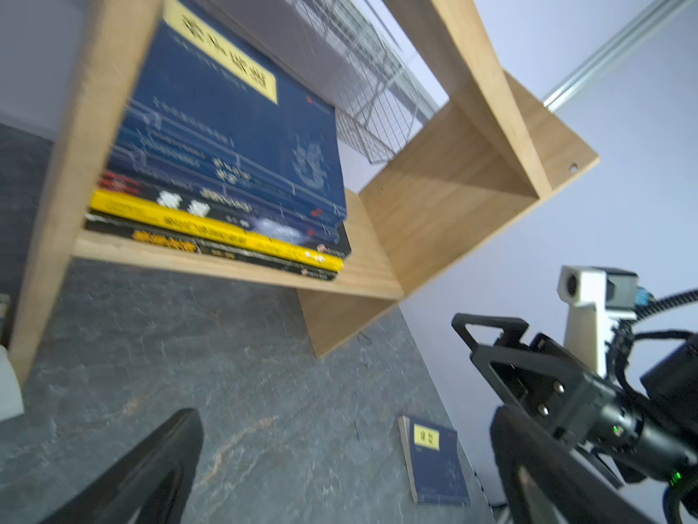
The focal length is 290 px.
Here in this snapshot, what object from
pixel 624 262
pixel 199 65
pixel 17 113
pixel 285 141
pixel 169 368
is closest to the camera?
pixel 199 65

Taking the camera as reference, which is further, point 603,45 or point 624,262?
point 603,45

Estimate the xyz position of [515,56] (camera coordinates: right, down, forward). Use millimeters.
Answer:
(352, -406, 629)

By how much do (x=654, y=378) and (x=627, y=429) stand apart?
0.048 m

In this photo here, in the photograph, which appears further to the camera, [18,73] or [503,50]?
[503,50]

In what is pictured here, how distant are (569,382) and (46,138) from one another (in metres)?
0.666

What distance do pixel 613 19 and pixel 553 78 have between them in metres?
0.134

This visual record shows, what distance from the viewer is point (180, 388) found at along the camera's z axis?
35.6 cm

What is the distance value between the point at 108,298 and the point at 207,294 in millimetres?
126

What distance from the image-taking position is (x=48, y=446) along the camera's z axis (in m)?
0.256

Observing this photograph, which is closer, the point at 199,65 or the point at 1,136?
the point at 199,65

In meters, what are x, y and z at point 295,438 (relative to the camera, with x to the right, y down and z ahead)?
(-0.079, 0.238, 0.428)

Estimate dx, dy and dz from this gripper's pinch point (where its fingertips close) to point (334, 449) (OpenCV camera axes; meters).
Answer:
(-0.020, 0.224, 0.371)

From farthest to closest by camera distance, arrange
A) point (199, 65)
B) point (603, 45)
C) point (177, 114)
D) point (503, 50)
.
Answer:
point (603, 45)
point (503, 50)
point (199, 65)
point (177, 114)

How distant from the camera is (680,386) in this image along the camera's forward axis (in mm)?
240

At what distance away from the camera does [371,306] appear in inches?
18.83

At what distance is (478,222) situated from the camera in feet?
1.268

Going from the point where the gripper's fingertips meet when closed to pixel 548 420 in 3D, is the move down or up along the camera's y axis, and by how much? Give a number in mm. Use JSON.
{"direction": "down", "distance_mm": 64}

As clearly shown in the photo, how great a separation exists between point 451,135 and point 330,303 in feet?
1.051

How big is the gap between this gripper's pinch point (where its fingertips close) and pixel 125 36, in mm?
148

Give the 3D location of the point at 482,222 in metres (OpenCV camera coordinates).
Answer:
(0.171, -0.048, 0.384)

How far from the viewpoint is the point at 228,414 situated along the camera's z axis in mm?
379

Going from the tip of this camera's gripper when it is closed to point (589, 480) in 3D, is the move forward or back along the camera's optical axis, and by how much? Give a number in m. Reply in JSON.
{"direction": "back", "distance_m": 0.028}

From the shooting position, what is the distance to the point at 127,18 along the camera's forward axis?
0.327 feet

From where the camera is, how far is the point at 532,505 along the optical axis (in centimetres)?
8.2

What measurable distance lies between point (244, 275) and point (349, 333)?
0.284 meters

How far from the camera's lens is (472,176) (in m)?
0.401
